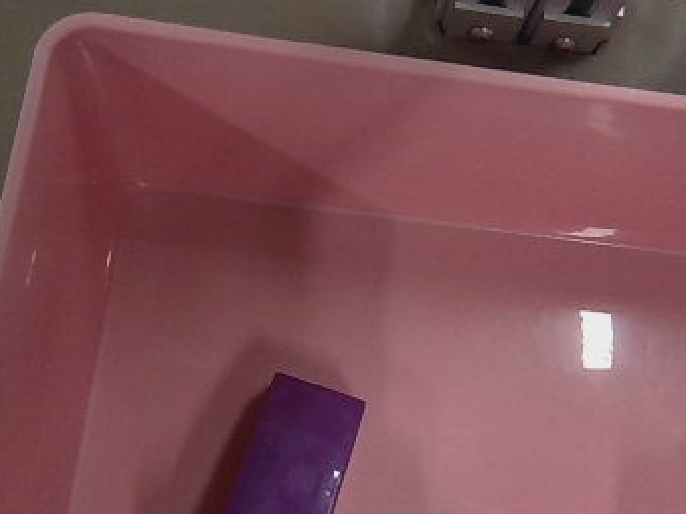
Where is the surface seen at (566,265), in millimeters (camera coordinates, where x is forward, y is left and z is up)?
(340, -83, -3)

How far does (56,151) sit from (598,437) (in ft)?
0.670

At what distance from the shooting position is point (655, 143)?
0.881ft

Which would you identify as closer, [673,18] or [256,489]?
[256,489]

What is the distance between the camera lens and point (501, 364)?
1.075 feet

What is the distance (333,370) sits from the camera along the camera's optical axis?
0.322 metres

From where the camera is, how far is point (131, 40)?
246mm

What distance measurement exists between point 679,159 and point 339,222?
12.1 cm

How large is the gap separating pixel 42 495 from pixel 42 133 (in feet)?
0.355

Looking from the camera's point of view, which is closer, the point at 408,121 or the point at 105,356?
the point at 408,121

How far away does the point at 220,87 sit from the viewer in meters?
0.264

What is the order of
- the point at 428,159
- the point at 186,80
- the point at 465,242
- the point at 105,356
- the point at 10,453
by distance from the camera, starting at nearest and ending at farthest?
the point at 10,453
the point at 186,80
the point at 428,159
the point at 105,356
the point at 465,242

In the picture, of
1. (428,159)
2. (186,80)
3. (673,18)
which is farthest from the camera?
(673,18)

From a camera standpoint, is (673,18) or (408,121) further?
(673,18)

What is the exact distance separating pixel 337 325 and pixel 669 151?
4.98 inches

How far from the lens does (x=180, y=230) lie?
332mm

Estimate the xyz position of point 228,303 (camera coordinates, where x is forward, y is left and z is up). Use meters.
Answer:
(0.326, 0.040, -0.016)

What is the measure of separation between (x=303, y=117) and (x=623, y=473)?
166 mm

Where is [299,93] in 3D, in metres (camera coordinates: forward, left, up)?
(0.263, 0.012, 0.047)

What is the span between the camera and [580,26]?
34.4cm

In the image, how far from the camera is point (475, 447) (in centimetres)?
31.9

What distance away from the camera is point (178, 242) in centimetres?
33.1

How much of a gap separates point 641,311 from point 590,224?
1.52 inches
